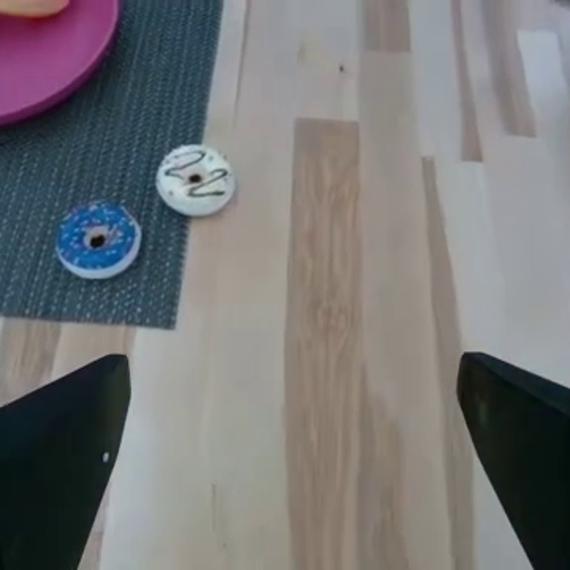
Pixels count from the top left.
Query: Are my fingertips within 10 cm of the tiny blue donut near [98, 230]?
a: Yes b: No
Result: b
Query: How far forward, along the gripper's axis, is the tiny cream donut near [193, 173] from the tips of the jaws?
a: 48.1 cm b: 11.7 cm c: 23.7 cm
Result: c
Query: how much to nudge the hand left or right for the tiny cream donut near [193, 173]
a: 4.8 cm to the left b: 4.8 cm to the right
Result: a
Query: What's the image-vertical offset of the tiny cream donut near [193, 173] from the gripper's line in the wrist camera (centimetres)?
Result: 1.4 cm up.
